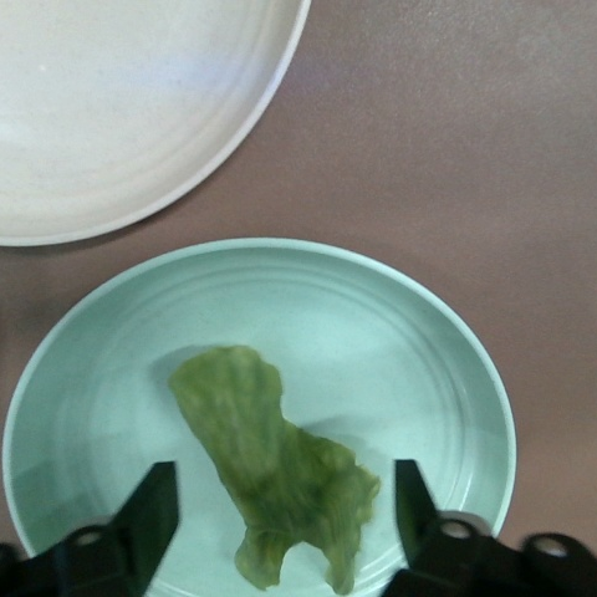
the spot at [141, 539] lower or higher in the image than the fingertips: lower
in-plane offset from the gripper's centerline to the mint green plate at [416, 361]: 2.1 inches right and 1.1 inches up
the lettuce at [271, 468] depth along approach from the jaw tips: 1.2 inches
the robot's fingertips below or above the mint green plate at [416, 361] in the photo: below
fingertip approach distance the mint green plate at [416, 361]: 1.8 inches
